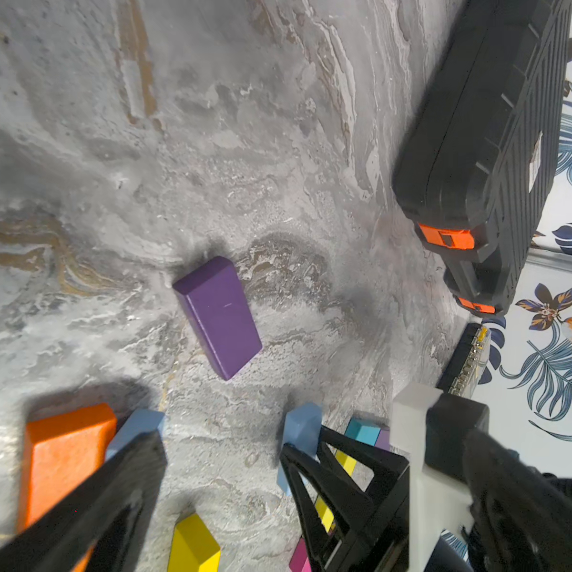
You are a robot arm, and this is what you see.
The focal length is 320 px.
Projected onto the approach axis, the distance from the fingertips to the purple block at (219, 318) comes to 8 cm.
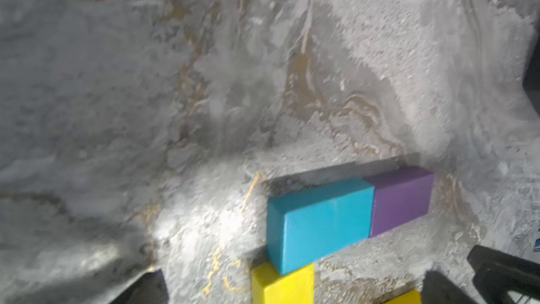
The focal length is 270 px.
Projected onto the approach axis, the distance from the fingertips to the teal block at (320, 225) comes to 4 cm.
